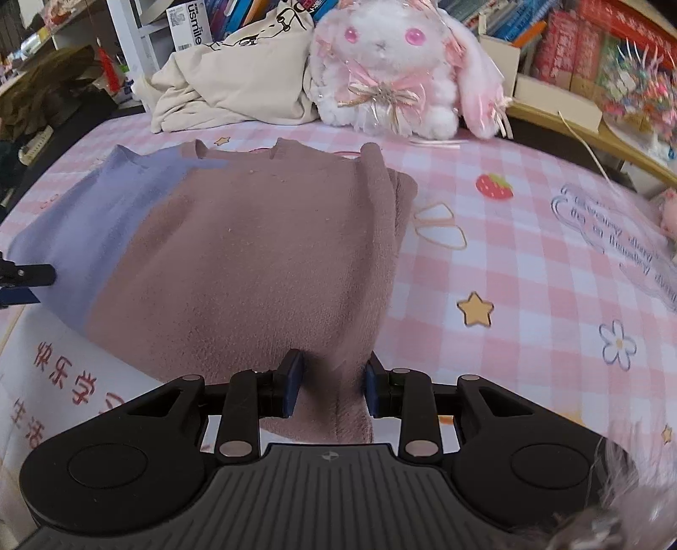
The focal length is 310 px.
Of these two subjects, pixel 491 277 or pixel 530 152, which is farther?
pixel 530 152

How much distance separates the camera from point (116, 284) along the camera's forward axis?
0.580 feet

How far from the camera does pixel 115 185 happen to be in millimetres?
253

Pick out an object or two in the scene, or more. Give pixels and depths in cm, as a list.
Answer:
- crumpled shirt [268, 261]: 17.9 cm
- two-tone sweater [237, 253]: 18.5 cm
- tabletop [528, 262]: 20.4 cm
- plush rabbit [393, 68]: 24.4 cm

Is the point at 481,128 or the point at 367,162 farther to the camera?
the point at 481,128

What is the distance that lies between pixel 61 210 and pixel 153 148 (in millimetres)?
168

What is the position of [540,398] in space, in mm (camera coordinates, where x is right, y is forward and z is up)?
(126, 148, -69)

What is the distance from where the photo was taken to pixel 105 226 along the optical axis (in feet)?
0.71

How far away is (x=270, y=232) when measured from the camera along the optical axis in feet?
0.63

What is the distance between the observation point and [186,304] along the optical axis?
0.547 ft

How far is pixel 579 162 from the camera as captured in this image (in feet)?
0.93

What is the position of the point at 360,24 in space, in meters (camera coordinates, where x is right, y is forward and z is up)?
(0.030, 0.222, 0.241)

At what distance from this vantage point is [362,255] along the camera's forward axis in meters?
0.17

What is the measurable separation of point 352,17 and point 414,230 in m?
0.22

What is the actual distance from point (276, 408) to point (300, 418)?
5.0 centimetres

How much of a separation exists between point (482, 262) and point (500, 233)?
39 mm

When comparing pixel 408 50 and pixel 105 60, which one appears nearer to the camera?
pixel 408 50

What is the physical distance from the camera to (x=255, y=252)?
0.604 feet
